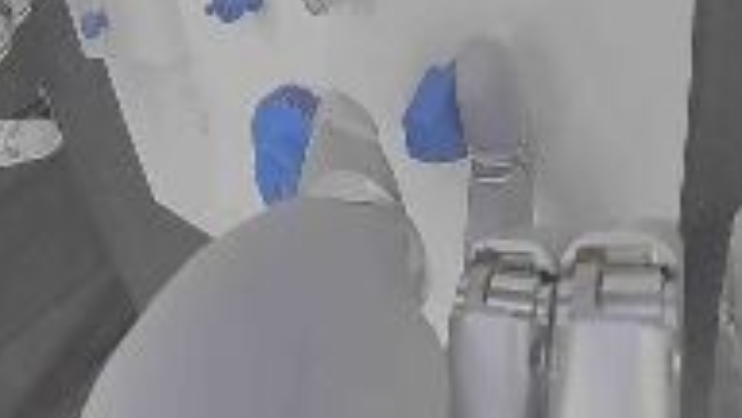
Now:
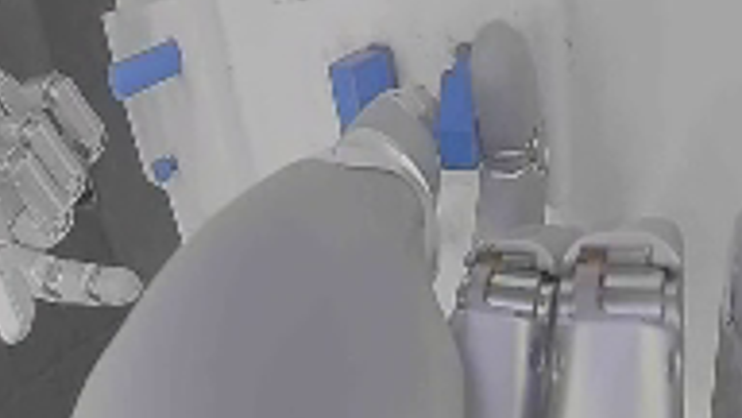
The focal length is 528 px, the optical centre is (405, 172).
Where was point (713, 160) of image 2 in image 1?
out of view
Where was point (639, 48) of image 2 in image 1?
out of view
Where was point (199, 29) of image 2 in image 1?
out of view
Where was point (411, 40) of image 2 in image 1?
out of view
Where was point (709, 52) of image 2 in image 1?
out of view
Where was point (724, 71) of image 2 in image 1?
out of view
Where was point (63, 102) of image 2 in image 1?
out of view
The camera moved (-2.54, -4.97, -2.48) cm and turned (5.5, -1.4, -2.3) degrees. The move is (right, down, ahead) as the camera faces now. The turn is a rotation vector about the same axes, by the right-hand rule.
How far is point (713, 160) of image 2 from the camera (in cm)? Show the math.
Same point in image 1: out of view, so can't triangulate
Depth ≈ 11.6 cm
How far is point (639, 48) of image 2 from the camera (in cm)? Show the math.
Same point in image 1: out of view, so can't triangulate
Depth ≈ 12.0 cm
